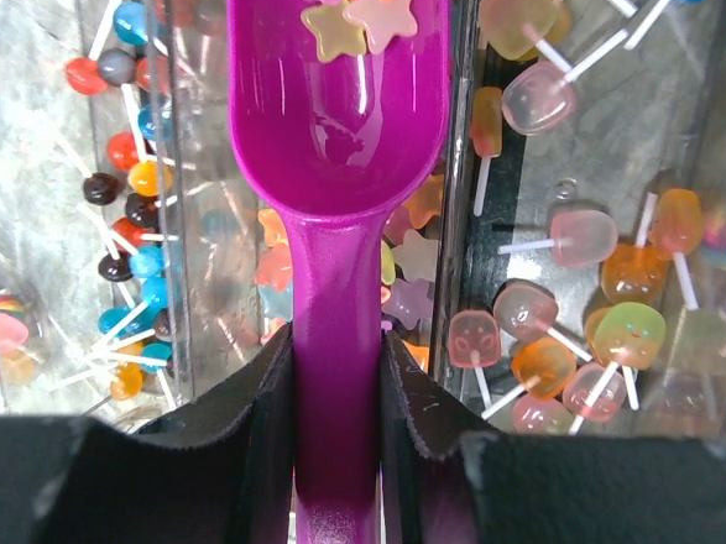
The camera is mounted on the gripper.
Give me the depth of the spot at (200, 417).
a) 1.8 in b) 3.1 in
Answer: b
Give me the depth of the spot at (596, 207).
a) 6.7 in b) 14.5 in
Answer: a
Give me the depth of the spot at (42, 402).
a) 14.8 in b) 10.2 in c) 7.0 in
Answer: b
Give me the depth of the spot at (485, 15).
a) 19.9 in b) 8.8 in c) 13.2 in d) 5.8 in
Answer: d
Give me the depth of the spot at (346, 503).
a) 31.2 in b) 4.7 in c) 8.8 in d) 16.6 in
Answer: b
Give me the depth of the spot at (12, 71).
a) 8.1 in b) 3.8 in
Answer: a
